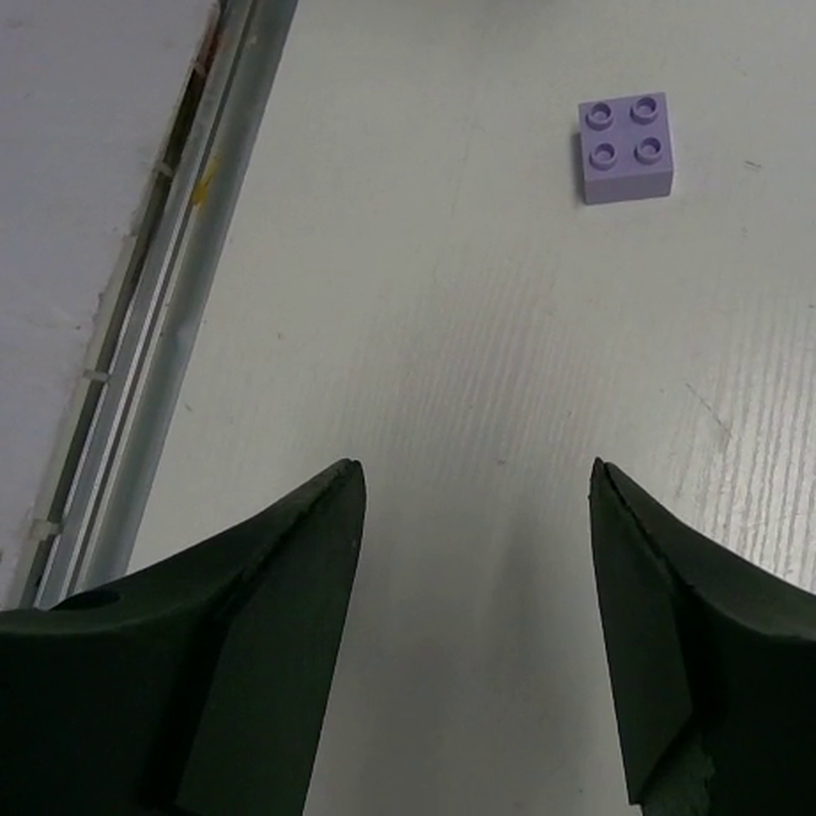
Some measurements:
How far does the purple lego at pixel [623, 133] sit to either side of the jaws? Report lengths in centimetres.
4.8cm right

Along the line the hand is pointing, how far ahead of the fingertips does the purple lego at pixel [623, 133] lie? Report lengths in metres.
0.148m

